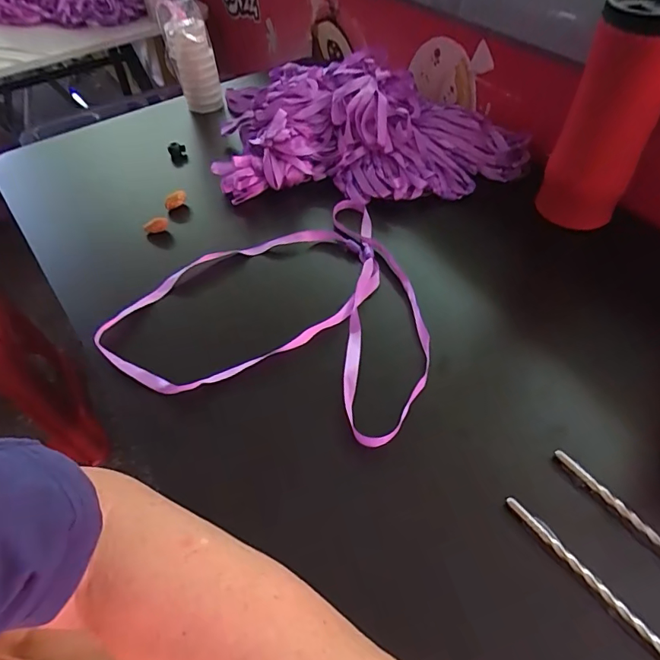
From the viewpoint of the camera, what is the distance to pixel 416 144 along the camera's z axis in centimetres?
53.7

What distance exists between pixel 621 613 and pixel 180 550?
0.767 ft

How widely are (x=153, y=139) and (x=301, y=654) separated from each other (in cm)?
70.2

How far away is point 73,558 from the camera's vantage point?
0.211 metres

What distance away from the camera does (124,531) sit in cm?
22.9

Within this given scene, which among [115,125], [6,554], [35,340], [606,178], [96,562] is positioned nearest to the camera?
[6,554]

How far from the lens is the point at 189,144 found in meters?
0.745

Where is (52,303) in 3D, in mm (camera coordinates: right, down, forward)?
(-962, -93, 1645)

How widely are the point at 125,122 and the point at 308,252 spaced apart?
410mm

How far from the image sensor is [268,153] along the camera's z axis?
1.686 feet

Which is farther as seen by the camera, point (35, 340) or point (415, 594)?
point (35, 340)

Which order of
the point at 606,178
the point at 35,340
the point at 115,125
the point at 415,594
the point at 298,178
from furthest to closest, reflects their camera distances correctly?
the point at 35,340
the point at 115,125
the point at 298,178
the point at 606,178
the point at 415,594

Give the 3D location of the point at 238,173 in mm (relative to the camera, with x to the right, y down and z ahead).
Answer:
(-96, -164, 499)

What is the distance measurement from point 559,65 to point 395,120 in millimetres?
172

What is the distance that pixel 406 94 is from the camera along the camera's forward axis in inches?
22.16

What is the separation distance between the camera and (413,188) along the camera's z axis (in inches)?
19.52

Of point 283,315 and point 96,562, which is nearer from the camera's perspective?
point 96,562

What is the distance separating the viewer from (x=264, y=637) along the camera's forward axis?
0.674 ft

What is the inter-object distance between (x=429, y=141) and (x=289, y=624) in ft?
1.617

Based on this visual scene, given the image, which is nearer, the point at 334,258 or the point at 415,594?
the point at 415,594

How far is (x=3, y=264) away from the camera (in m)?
1.559

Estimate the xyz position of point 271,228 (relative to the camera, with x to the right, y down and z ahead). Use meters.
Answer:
(-0.062, -0.106, 0.496)

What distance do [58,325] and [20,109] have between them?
1.281 metres
